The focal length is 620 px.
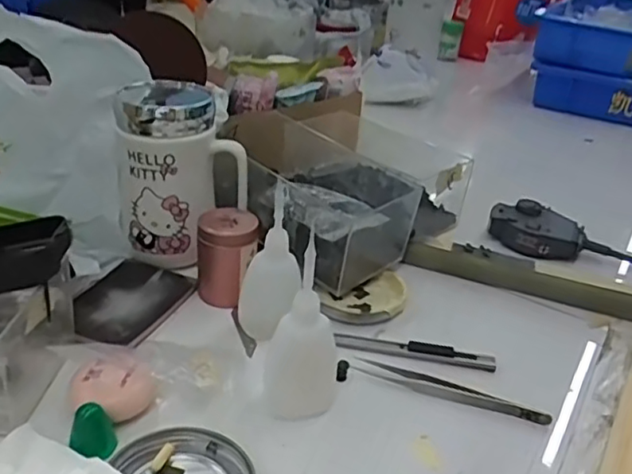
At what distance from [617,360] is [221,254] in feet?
0.989

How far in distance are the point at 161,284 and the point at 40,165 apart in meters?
0.143

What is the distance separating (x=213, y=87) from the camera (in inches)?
24.58

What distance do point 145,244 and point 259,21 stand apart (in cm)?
40.3

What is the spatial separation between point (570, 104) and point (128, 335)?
2.862ft

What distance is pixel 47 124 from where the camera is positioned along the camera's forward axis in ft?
1.610

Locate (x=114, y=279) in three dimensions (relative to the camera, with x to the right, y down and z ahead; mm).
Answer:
(-158, 33, 483)

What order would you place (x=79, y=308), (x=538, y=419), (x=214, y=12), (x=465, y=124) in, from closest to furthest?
(x=538, y=419), (x=79, y=308), (x=214, y=12), (x=465, y=124)

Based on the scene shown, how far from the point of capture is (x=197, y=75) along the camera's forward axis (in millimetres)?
588

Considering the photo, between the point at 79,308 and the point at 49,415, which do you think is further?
the point at 79,308

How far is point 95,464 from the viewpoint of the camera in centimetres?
31.6

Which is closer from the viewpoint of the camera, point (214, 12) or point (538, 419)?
point (538, 419)

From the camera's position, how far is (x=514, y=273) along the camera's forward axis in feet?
1.695

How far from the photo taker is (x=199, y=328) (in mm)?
446

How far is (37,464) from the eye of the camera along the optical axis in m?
0.319

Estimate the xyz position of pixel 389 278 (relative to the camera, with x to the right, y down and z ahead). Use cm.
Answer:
(6.2, 3.5, 51.7)

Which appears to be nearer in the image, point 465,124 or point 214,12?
point 214,12

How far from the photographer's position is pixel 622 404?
0.406 metres

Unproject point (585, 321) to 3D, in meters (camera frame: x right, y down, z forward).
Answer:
(0.216, 0.068, 0.496)

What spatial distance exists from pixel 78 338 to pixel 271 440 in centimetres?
15.4

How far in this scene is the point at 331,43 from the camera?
999 mm

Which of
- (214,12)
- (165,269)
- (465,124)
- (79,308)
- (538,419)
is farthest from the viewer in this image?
(465,124)

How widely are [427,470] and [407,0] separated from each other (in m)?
0.908
